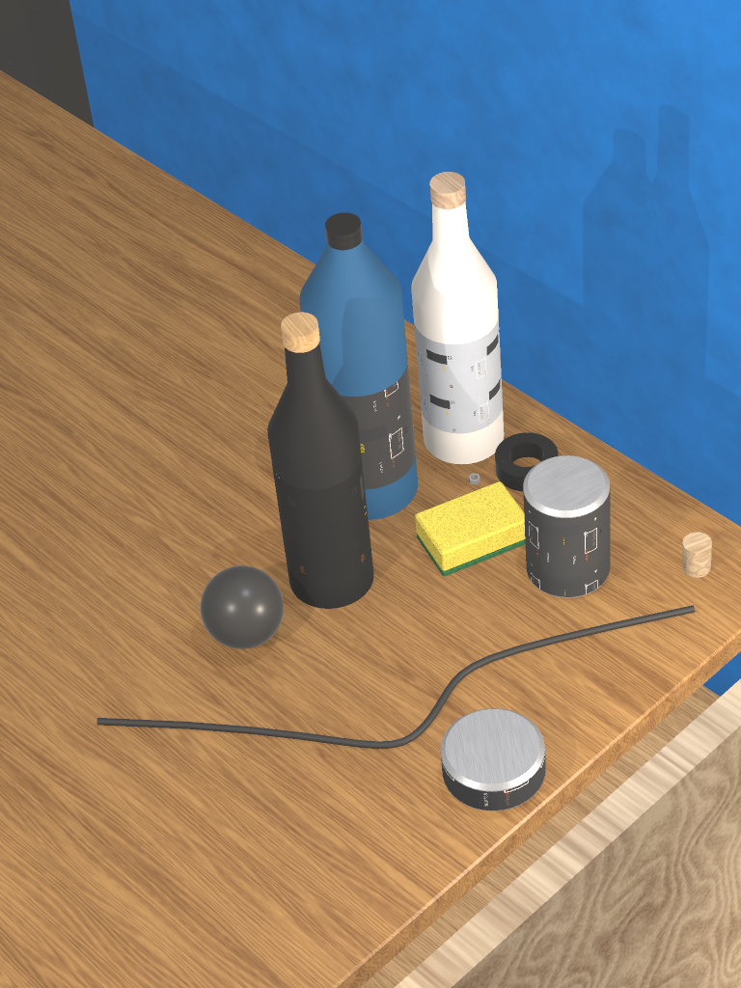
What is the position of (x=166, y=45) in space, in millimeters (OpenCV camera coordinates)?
(-262, -576, 3016)

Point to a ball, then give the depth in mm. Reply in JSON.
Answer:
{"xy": [241, 607], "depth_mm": 1993}

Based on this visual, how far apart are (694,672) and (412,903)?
32.9 centimetres

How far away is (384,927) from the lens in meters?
1.832

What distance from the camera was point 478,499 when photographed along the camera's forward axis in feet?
6.910

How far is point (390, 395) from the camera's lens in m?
2.043

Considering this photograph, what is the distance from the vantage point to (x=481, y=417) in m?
2.146

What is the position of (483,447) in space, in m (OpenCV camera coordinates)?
(0.105, -0.043, 2.174)

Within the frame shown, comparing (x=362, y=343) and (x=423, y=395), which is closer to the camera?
(x=362, y=343)

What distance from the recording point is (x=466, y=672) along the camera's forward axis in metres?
2.000

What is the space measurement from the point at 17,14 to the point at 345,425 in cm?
171.3

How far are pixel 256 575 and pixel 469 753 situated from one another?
25.2 cm

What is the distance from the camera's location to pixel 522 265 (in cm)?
269.8

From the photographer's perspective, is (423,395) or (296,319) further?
(423,395)

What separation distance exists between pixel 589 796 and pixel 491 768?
94.6cm

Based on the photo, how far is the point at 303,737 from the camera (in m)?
1.964

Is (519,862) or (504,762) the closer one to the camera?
(504,762)

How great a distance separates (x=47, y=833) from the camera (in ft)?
6.301
